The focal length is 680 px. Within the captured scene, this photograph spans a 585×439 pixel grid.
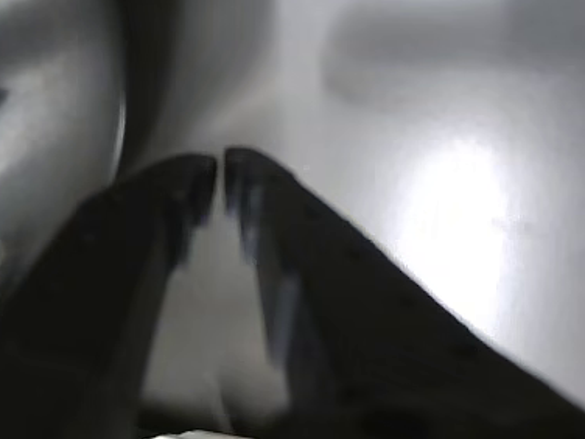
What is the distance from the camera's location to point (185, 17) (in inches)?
5.98

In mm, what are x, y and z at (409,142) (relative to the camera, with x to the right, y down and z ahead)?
(25, -16, 139)

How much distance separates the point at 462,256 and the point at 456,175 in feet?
0.068

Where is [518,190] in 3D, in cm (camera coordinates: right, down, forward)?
(4.6, -0.6, 13.0)

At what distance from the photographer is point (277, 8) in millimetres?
137

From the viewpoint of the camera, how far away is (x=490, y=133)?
0.417 ft

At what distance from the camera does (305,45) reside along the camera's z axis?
13.9cm

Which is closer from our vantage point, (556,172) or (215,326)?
(556,172)

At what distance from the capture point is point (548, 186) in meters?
0.126

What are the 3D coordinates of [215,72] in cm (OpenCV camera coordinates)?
(-1.8, -3.5, 15.7)

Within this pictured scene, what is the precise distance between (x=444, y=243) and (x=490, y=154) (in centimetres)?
2.7

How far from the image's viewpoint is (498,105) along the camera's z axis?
0.403 feet

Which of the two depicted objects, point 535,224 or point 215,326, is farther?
point 215,326

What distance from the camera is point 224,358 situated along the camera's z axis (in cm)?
22.3

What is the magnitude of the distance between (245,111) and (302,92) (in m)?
0.018

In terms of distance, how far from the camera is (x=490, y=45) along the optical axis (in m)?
0.117

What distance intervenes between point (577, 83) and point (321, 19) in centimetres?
5.4

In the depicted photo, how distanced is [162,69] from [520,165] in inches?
3.59

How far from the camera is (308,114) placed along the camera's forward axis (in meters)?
0.149
